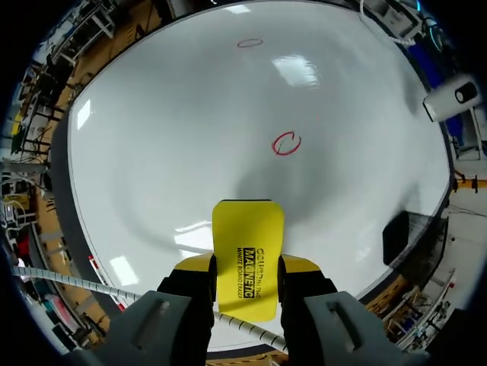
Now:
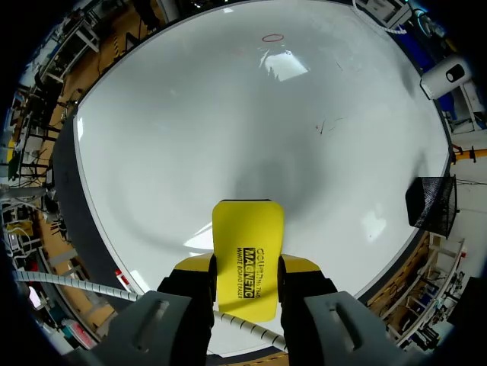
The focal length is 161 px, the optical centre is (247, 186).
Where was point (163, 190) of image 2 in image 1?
[124, 194]
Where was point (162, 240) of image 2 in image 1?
[122, 237]
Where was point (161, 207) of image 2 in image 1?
[123, 208]
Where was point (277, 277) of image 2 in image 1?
on the gripper
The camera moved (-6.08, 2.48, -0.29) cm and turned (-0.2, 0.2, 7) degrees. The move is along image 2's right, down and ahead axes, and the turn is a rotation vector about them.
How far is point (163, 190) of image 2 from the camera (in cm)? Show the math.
Same point in image 1: (124, 194)
Lens distortion: too large to triangulate
Depth by eye ≈ 16.6 cm
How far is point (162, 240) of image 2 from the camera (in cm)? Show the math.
Same point in image 1: (122, 237)
Lens distortion: too large to triangulate
Depth by eye ≈ 16.7 cm
